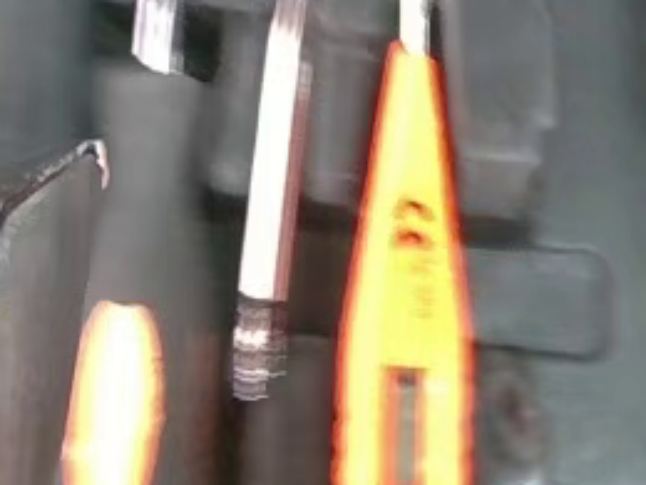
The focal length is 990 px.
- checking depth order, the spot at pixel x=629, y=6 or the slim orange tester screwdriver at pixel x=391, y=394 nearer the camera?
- the slim orange tester screwdriver at pixel x=391, y=394
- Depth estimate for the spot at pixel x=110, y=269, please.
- That's 14.6 cm.
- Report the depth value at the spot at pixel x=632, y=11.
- The depth is 18.8 cm.
